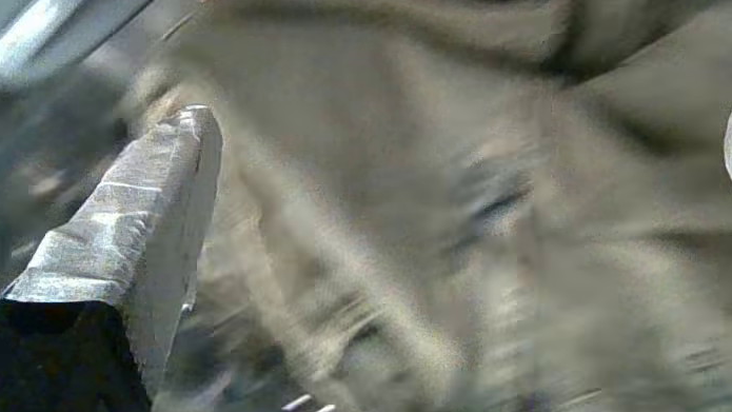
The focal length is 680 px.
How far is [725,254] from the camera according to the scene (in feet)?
0.734

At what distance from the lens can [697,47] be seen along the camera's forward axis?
0.237 m

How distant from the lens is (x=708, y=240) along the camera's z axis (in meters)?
0.226

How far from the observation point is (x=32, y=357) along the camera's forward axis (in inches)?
2.88

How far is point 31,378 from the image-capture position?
71mm

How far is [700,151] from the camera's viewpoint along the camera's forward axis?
235 millimetres

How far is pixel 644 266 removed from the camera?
231 millimetres

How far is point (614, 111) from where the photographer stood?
0.813 feet

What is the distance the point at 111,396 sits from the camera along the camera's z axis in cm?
8.1
